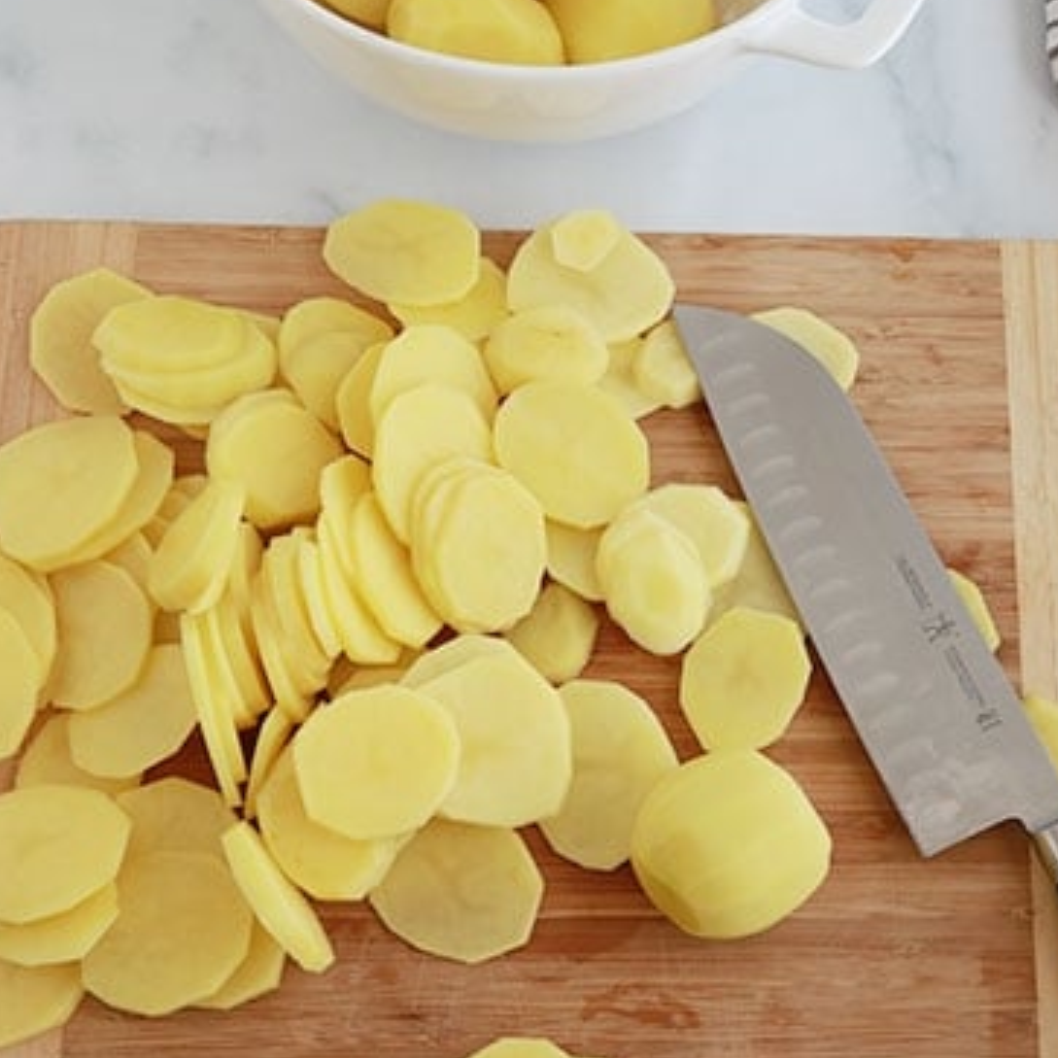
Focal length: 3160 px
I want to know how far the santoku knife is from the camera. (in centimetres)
86.7 cm.
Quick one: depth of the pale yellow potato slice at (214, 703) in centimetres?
84.3 cm.
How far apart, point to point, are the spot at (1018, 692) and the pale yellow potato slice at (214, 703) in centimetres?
22.6 cm.
